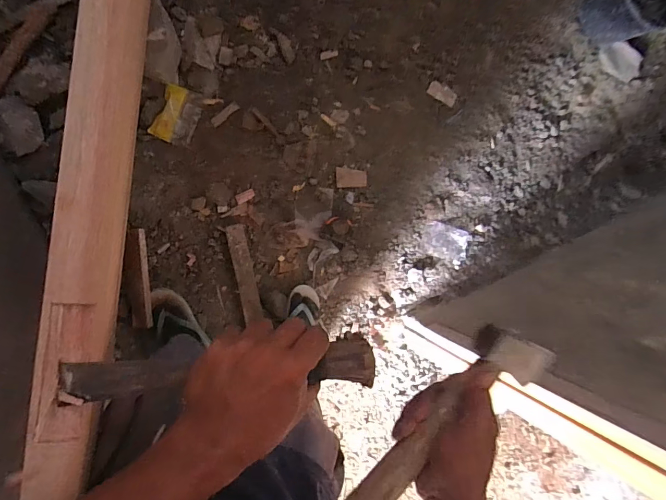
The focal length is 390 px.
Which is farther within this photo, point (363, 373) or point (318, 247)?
point (318, 247)

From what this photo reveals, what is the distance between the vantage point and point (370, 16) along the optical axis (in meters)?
1.131

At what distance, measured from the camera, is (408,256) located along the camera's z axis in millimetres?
1196

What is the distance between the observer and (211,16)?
1.038m

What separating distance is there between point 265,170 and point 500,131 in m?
0.734

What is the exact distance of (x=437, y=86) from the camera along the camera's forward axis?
47.05 inches

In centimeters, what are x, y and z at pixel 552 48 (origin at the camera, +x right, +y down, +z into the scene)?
(67.1, -62.0, 126.3)

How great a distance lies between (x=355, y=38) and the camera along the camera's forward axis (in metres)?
1.140

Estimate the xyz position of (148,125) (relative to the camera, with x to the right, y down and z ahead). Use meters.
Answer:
(-0.487, -0.328, 1.003)

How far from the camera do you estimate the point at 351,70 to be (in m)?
1.148

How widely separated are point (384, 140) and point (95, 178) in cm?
98.4

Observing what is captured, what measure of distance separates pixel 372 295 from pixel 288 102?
0.611 metres

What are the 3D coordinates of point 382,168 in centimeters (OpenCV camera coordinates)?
(14.3, -24.0, 117.7)

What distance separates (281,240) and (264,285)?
0.141 m

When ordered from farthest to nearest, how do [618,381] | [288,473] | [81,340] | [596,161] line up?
[596,161] > [618,381] > [288,473] > [81,340]

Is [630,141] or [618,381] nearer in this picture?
[618,381]

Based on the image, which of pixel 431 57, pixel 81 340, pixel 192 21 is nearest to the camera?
pixel 81 340

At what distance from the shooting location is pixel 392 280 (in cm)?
119.2

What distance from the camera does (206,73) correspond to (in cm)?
105.2

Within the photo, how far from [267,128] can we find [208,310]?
0.534 m

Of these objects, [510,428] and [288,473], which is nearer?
[288,473]

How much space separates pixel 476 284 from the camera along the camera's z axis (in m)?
1.170

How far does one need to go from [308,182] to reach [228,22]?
48.4 centimetres
